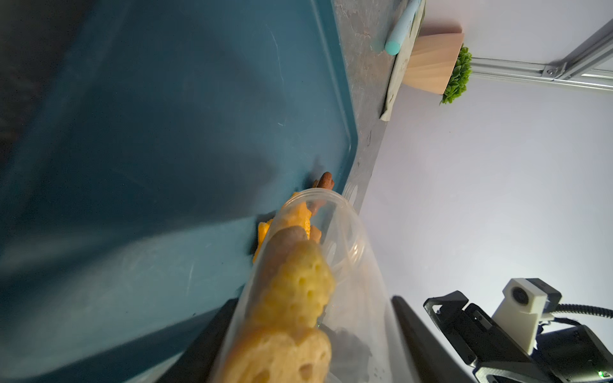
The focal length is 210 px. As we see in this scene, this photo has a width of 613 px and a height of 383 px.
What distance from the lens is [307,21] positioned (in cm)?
14.1

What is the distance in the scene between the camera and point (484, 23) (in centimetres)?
48.7

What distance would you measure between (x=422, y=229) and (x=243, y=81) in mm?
758

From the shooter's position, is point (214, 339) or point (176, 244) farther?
point (176, 244)

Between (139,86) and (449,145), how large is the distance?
0.78 meters

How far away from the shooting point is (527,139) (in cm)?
60.0

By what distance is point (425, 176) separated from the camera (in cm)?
70.4

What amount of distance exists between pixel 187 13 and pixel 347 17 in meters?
0.17

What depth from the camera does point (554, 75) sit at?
547 mm

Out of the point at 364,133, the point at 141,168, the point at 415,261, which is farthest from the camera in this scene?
the point at 415,261

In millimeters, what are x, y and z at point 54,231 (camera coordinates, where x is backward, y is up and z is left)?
(-65, -12, 77)

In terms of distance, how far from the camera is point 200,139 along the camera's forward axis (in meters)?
0.10

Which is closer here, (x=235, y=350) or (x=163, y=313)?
(x=235, y=350)

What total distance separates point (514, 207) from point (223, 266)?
2.661ft

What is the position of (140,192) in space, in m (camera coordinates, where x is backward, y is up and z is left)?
(-0.083, -0.002, 0.065)

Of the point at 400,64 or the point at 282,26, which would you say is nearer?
the point at 282,26

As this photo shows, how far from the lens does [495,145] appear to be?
0.63 meters

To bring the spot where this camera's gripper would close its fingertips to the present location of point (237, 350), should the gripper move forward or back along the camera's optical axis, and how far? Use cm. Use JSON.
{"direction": "back", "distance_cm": 3.4}

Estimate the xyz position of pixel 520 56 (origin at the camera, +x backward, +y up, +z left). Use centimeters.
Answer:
(-55.5, 32.2, -54.6)

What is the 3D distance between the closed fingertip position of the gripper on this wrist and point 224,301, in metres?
0.09

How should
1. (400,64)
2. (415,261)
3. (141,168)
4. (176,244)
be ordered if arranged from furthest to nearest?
(415,261) → (400,64) → (176,244) → (141,168)

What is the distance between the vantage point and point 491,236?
0.65 meters

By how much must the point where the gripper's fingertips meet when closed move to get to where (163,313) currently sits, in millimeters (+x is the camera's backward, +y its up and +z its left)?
(-17, -10, 76)

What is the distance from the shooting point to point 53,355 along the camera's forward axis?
2.95 inches

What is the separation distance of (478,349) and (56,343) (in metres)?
0.41

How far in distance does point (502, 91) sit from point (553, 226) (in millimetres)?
379

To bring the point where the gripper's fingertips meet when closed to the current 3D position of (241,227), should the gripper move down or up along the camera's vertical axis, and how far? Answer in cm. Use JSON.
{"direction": "up", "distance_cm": 2.5}
